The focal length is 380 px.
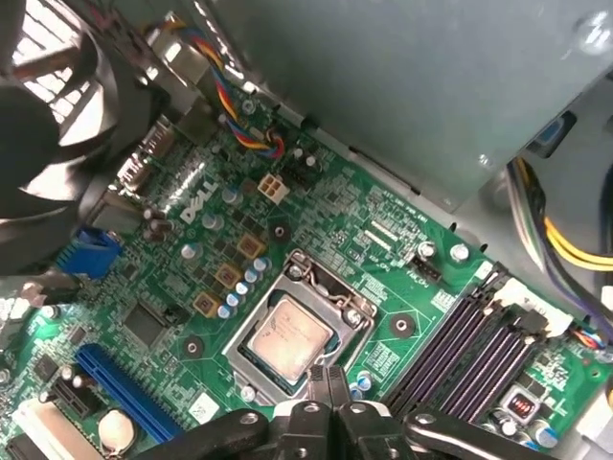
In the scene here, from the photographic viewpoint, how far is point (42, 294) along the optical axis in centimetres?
19.0

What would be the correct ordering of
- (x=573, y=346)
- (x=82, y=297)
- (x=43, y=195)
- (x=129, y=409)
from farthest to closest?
(x=82, y=297) → (x=129, y=409) → (x=573, y=346) → (x=43, y=195)

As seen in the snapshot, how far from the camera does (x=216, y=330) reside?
0.193 metres

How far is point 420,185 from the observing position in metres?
0.177

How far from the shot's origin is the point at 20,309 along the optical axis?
0.211 metres

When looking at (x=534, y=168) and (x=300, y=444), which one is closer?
(x=300, y=444)

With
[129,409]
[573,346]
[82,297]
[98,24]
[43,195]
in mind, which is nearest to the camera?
[98,24]

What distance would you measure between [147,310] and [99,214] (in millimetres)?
56

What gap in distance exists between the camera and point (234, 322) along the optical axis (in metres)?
0.192

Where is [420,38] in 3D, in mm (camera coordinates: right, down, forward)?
(25, -43, 83)

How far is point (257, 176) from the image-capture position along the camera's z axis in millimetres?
198

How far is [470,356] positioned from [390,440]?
92 millimetres

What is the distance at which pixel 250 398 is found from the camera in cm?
18.5

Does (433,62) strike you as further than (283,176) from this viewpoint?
No

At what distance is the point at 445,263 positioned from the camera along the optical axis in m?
0.178

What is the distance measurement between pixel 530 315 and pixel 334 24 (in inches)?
5.19

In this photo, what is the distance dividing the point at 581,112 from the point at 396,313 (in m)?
0.134

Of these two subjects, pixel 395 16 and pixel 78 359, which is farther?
pixel 78 359

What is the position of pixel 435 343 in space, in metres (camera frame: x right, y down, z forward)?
(0.058, 0.049, 0.171)

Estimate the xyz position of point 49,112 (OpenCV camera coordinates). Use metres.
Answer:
(-0.081, -0.039, 0.118)

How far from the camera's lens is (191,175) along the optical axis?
0.204m

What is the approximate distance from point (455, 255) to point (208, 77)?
0.481ft

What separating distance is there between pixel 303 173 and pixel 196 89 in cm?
6.5
